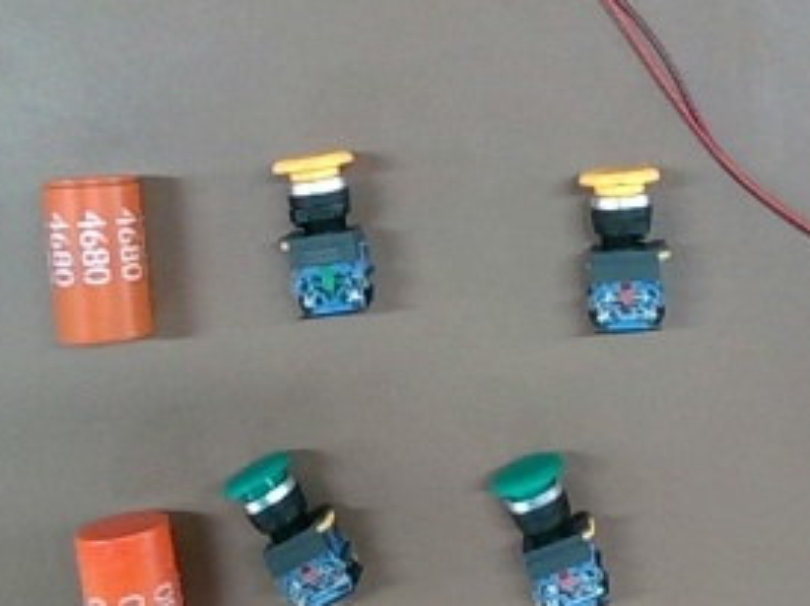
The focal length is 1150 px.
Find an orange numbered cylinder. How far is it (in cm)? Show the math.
Location: (93, 217)
Endpoints: (89, 179), (105, 341)
Span in the image = √((105 − 89)² + (341 − 179)²) = 163 px
Physical span ≈ 7.8 cm
Distance from the camera = focal length × physical span ÷ span in the image = 1150 × 7.8 ÷ 163 = 55.0 cm
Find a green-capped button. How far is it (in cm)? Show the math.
Location: (527, 477)
Endpoints: (497, 493), (563, 460)
Span in the image = √((563 − 497)² + (493 − 460)²) = 74 px
Physical span ≈ 3.7 cm
Distance from the camera = focal length × physical span ÷ span in the image = 1150 × 3.7 ÷ 74 = 57.5 cm
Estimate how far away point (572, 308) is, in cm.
57.9
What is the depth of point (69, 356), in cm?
59.3
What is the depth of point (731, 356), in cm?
57.9
